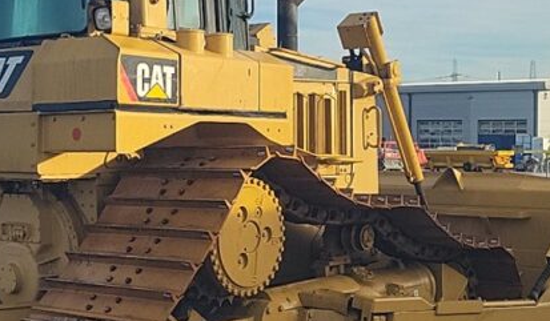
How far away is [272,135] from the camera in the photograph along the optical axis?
691 cm

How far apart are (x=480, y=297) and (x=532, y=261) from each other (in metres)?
0.72

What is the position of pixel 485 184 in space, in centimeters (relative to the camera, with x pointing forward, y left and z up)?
(1006, -201, -23)

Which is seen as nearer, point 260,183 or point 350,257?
point 260,183

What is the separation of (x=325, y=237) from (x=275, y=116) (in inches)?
49.8

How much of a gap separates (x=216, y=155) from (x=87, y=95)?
972mm

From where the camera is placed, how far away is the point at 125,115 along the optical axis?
19.2 feet

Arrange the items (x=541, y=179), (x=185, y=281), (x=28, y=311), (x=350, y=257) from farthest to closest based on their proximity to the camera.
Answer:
(x=541, y=179) > (x=350, y=257) > (x=28, y=311) > (x=185, y=281)

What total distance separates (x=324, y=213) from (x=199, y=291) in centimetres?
124

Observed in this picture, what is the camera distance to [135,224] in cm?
604

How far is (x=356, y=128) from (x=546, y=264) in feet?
6.72

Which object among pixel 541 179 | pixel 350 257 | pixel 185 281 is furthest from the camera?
pixel 541 179

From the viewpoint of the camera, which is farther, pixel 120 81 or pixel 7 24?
pixel 7 24

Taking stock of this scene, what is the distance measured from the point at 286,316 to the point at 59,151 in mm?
1916

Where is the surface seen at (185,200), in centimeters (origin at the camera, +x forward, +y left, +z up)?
(602, 52, -23)

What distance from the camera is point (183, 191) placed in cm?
614

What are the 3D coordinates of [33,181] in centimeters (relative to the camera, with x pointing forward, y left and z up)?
(662, 157, -14)

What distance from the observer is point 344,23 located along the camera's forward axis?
28.8 ft

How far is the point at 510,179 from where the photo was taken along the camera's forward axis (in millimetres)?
10214

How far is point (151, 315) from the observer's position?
18.1 feet

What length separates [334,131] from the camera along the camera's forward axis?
26.0ft

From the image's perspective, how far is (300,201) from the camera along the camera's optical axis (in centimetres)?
707

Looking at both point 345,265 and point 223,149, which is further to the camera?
point 345,265
